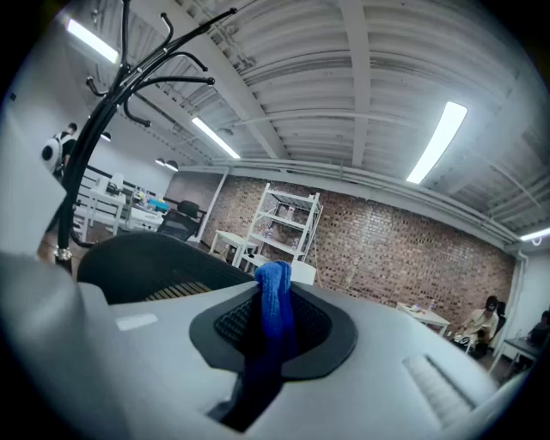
[INFO] proximity winner the spot at pixel (369,275) vs the spot at pixel (219,298): spot at pixel (219,298)
[INFO] proximity winner the spot at pixel (207,116) vs the spot at pixel (189,214): spot at pixel (189,214)
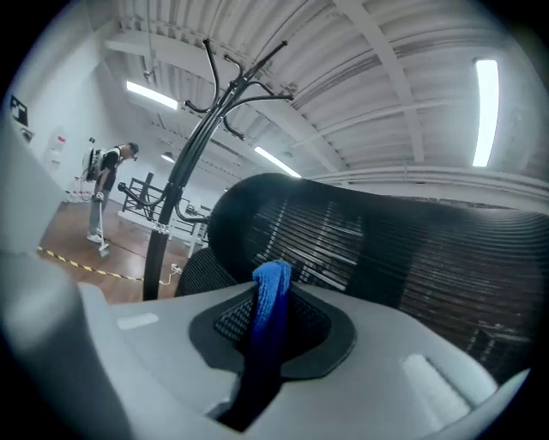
[INFO] proximity winner the spot at pixel (308,174) vs the spot at pixel (292,140): spot at pixel (292,140)
[INFO] proximity winner the spot at pixel (368,145) vs the spot at pixel (178,114): spot at pixel (368,145)
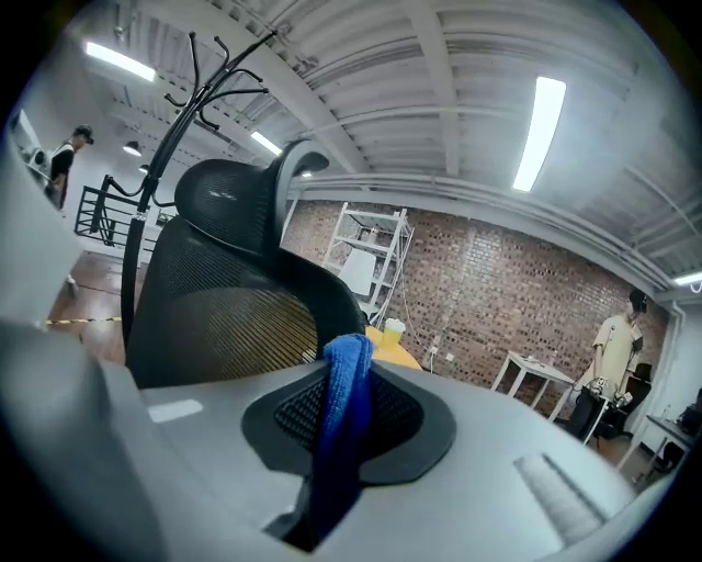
[INFO] proximity winner the spot at pixel (339,221) vs the spot at pixel (301,267): spot at pixel (301,267)
[INFO] proximity winner the spot at pixel (318,258) vs the spot at pixel (405,281): spot at pixel (405,281)
